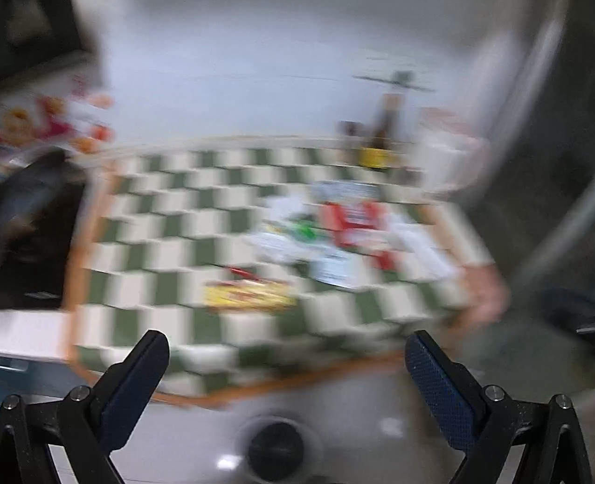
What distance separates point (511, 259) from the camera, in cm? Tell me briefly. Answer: The depth of point (511, 259) is 76.8 centimetres.
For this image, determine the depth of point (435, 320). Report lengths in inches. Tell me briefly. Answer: In this image, the depth of point (435, 320) is roughly 17.7 inches.
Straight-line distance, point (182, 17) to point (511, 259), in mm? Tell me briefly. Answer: From point (182, 17) to point (511, 259) it is 1161 millimetres.
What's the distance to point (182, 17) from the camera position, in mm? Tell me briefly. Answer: Seen from the camera, point (182, 17) lies at a depth of 435 millimetres.
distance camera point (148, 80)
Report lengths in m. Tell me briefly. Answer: The range from the camera to point (148, 80) is 0.536 metres.
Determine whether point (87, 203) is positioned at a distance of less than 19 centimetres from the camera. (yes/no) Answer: no
